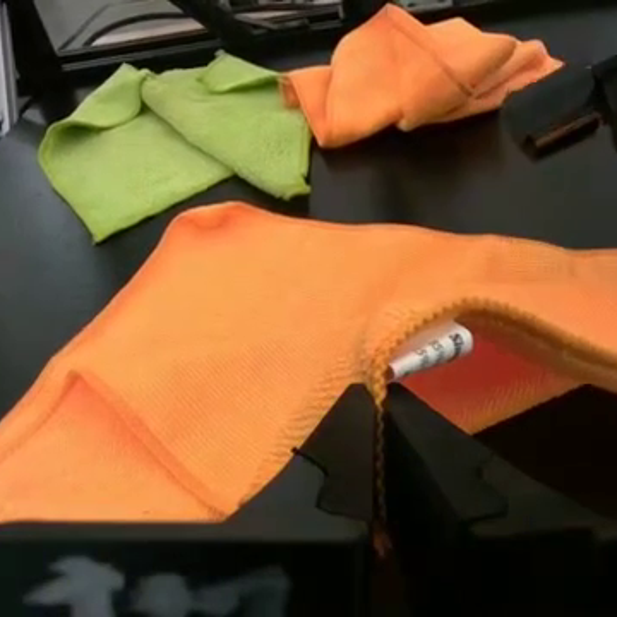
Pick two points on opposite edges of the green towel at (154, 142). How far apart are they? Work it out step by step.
True size ≈ 20.2 cm
Edge pixels: (43, 168), (295, 111)
Apparent size = √((295 - 43)² + (168 - 111)²) = 258 px
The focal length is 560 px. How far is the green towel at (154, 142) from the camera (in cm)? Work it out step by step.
Depth = focal length × true size / apparent size = 560 × 20.2 / 258 = 43.8 cm
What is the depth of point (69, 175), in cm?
42.0
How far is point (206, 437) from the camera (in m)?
0.221
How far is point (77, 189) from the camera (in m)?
0.401
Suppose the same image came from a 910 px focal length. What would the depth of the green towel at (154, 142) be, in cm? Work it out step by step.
Depth = focal length × true size / apparent size = 910 × 20.2 / 258 = 71.2 cm
